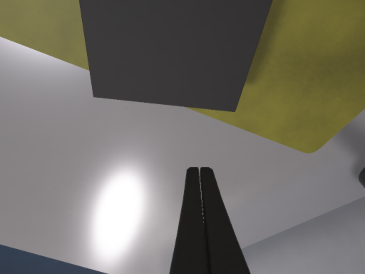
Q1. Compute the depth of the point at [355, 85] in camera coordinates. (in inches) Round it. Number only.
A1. 10

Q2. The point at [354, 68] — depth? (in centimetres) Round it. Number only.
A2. 23

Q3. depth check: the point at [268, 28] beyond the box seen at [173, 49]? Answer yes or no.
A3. yes

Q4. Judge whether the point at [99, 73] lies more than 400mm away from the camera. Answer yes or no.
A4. no

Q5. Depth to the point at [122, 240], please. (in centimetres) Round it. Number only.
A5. 47

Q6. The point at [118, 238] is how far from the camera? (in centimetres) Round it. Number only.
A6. 46

